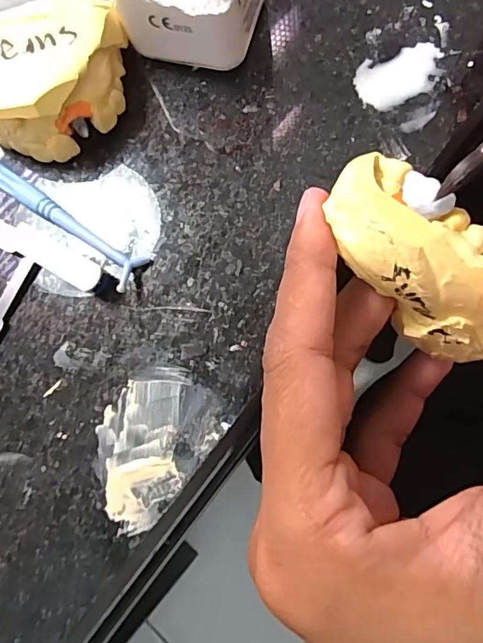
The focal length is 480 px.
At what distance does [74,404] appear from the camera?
14.3 cm

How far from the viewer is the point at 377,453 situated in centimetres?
15.9

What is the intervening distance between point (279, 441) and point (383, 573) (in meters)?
0.03

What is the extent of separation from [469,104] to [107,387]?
5.54 inches

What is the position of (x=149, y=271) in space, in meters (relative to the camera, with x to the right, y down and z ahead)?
(-0.026, -0.017, 0.146)

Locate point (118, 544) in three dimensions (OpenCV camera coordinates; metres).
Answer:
(-0.029, 0.053, 0.135)

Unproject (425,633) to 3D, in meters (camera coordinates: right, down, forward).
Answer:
(0.036, 0.057, 0.101)

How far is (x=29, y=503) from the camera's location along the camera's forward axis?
0.14m

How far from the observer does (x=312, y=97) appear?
148 millimetres

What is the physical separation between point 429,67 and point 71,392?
0.15 metres

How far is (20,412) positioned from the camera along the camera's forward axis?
14.4cm

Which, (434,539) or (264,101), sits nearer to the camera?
(434,539)

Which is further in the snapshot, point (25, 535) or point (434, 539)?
point (25, 535)

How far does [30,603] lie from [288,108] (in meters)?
0.15

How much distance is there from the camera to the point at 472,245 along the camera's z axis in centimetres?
11.3

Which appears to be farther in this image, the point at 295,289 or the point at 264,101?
the point at 264,101

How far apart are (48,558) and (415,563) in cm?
8.9

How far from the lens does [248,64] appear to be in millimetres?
154

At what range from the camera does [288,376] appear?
11.1 centimetres

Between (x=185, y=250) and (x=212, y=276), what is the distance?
0.01 m

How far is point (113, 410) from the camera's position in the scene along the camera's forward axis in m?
0.14
